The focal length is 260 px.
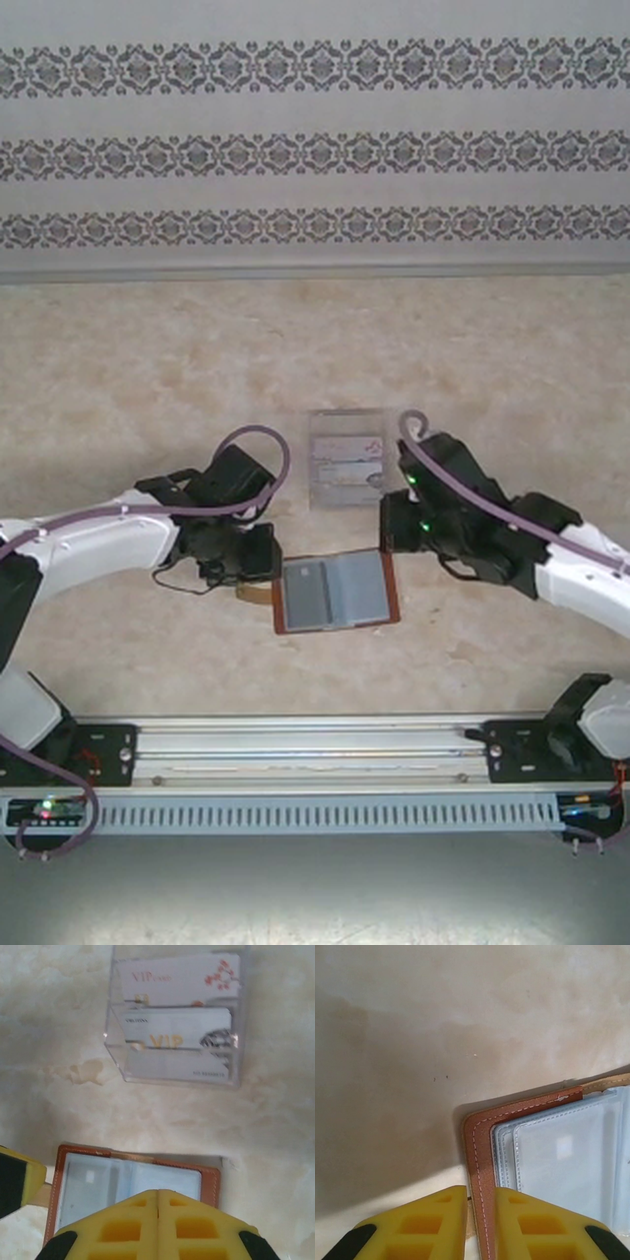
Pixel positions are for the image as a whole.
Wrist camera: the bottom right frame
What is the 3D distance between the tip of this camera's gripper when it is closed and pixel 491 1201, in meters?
0.023

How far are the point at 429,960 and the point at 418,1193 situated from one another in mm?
85

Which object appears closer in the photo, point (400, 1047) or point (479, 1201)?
point (400, 1047)

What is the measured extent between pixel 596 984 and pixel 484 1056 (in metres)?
0.058

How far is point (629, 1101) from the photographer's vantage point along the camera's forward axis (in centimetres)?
12.1

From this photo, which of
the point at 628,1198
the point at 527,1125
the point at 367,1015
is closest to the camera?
the point at 367,1015

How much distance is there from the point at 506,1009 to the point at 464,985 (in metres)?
0.018

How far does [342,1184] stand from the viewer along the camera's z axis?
3.65 inches

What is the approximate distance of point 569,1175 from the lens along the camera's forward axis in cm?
12.0

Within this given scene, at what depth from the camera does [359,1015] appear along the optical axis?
0.079 meters

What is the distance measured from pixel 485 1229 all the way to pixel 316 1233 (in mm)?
68

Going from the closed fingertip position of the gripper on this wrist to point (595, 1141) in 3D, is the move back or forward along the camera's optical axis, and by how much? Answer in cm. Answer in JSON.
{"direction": "forward", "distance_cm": 2.5}

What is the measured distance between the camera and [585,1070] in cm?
11.8

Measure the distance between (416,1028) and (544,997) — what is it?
0.167 ft

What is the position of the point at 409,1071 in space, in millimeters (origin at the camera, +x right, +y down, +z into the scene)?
(-21, -11, 89)

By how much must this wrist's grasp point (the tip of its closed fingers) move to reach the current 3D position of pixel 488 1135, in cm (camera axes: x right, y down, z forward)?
(0.3, -2.2, 1.1)

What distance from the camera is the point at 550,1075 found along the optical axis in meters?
0.111

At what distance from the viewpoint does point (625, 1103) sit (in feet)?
0.397

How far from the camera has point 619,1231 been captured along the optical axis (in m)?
0.151

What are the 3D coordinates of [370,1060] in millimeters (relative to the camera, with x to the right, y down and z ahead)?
(-33, -13, 84)

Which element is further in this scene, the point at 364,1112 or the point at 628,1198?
the point at 628,1198

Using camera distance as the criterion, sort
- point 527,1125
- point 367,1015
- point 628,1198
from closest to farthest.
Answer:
point 367,1015 → point 527,1125 → point 628,1198

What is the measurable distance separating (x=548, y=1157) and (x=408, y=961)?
0.303ft

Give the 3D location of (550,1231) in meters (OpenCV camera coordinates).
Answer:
(0.022, 0.036, 0.070)

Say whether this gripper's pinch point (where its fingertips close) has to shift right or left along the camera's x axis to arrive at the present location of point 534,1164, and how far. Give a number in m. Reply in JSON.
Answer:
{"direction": "right", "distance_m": 0.024}

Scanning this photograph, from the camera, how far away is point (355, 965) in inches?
2.95
